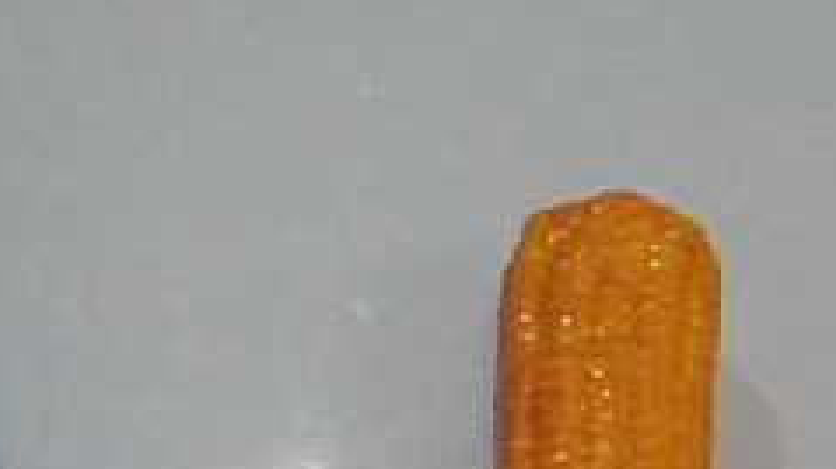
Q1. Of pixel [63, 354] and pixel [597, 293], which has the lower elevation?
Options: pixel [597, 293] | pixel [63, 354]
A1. pixel [63, 354]

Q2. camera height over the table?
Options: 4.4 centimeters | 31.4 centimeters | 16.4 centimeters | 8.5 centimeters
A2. 31.4 centimeters

